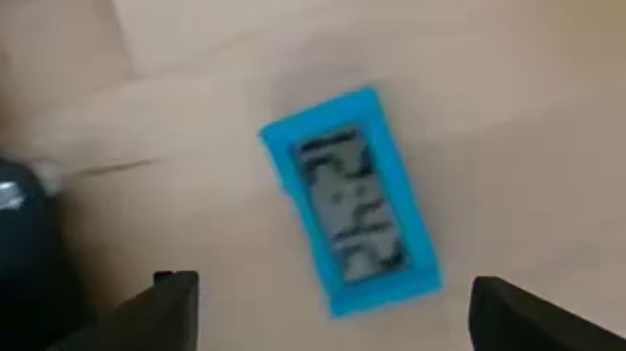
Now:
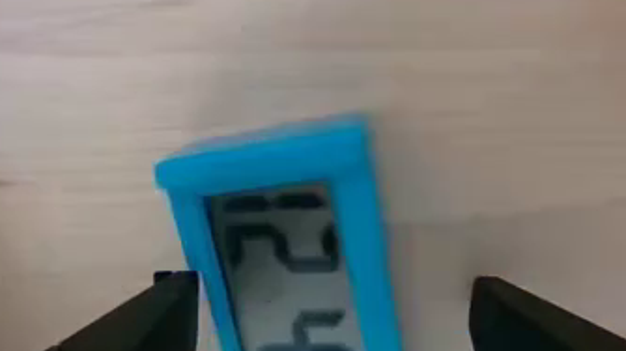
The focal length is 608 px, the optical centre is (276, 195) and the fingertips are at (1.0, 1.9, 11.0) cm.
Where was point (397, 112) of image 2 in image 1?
[393, 79]
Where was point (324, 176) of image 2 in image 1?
[357, 121]
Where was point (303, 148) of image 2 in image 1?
[342, 107]
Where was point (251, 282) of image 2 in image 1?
[324, 193]
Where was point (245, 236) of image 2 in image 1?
[316, 165]
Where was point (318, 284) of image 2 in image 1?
[364, 185]
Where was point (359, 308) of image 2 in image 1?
[390, 197]
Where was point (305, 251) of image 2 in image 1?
[353, 167]
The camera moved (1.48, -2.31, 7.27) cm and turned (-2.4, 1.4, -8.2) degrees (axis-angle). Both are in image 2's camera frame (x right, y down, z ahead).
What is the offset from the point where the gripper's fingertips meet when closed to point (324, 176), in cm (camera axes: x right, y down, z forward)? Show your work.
Same point in image 1: (357, 121)
Lens distortion: small
With the camera's turn undone = (357, 121) rotated by (2.4, -1.4, 8.2) degrees = (354, 107)
Parallax in y = 107 - 176 = -69 px
Pixels from centre = 107 - 195 = -88 px
Depth = (focal length × move down - pixels from centre × move ahead) / parallax = (608 × (-2.31) - (-88) × 7.27) / (-69) = (-1404.48 - (-639.76)) / (-69) = -764.72 / (-69) = 11.1 cm
Right of the camera = (x - centre x) × depth / focal length = (324 - 276) × 11.1 / 608 = 0.9 cm
Down from the camera = (y - centre y) × depth / focal length = (176 - 195) × 11.1 / 608 = -0.3 cm
Offset = (right, down, depth) - fingertips = (0.9, -0.3, 11.1) - (1.0, 1.9, 11.0) = (-0.1, -2.2, 0.1) cm
Is that point where the fingertips would close? no
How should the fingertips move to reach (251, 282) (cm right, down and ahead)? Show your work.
Same point in image 1: (324, 193)
Lens distortion: small
With the camera's turn undone = (324, 193) rotated by (2.4, -1.4, 8.2) degrees = (311, 173)
Parallax in y = 173 - 282 = -109 px
Pixels from centre = 173 - 195 = -22 px
Depth = (focal length × move down - pixels from centre × move ahead) / parallax = (608 × (-2.31) - (-22) × 7.27) / (-109) = (-1404.48 - (-159.94)) / (-109) = -1244.54 / (-109) = 11.4 cm
Right of the camera = (x - centre x) × depth / focal length = (251 - 276) × 11.4 / 608 = -0.5 cm
Down from the camera = (y - centre y) × depth / focal length = (282 - 195) × 11.4 / 608 = 1.6 cm
Offset = (right, down, depth) - fingertips = (-0.5, 1.6, 11.4) - (1.0, 1.9, 11.0) = (-1.5, -0.3, 0.4) cm
Is that point where the fingertips would close? yes
